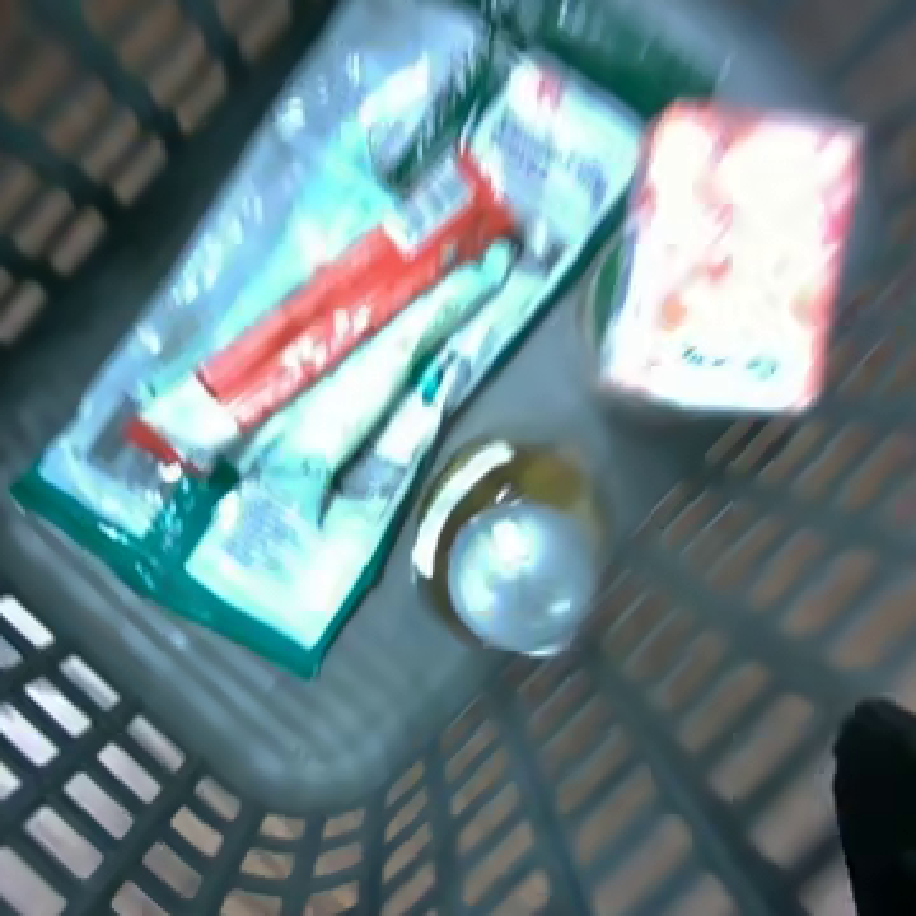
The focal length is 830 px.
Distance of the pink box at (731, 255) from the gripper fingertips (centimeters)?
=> 17.3cm
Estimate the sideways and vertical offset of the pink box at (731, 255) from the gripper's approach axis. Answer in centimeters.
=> 8.5cm right, then 2.5cm up
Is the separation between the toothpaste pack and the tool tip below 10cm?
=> Nope
